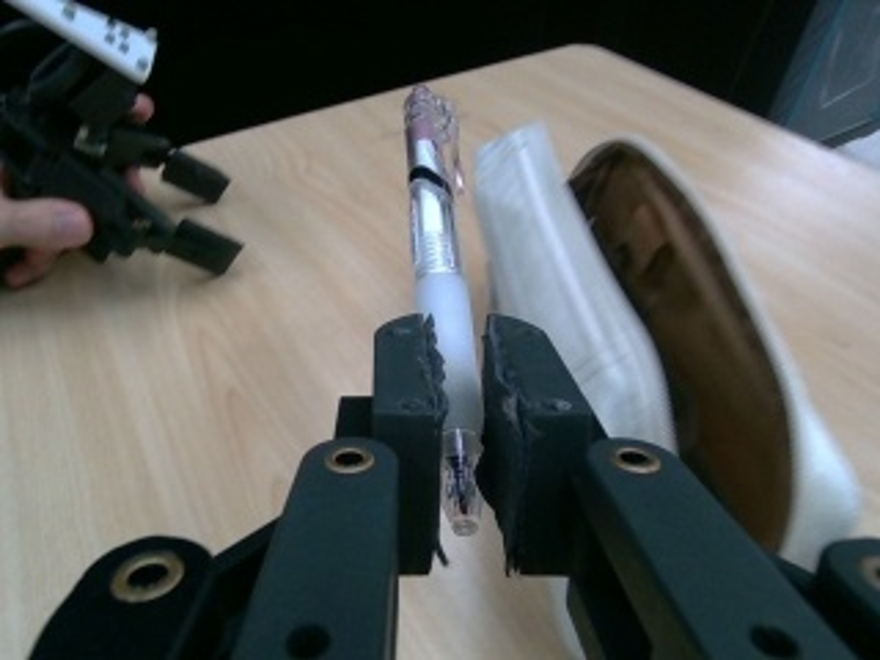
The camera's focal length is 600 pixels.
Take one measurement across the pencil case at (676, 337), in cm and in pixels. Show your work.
Real span ≈ 18.4 cm
Edges: (493, 140), (853, 526)
Span in pixels = √((853 − 493)² + (526 − 140)²) = 528 px
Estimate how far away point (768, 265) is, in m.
0.355
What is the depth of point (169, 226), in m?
0.316
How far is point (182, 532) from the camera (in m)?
0.243
